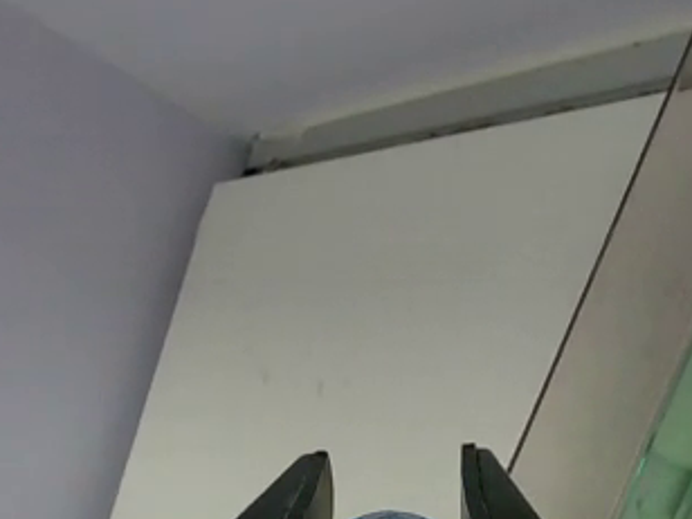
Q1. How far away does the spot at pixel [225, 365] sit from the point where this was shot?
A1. 529 mm

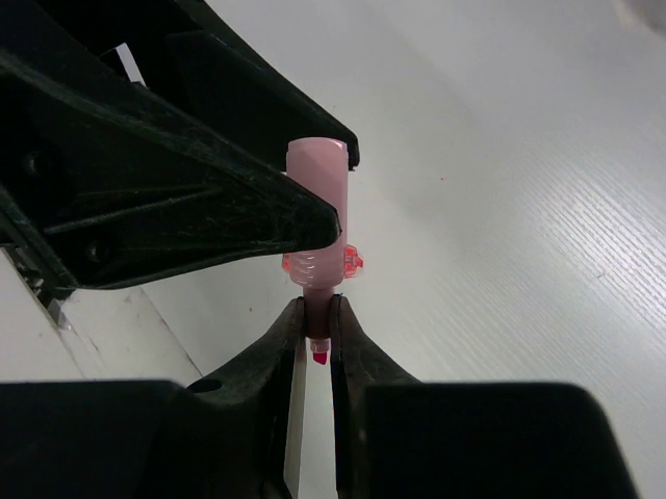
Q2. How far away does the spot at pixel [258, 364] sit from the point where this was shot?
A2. 87 mm

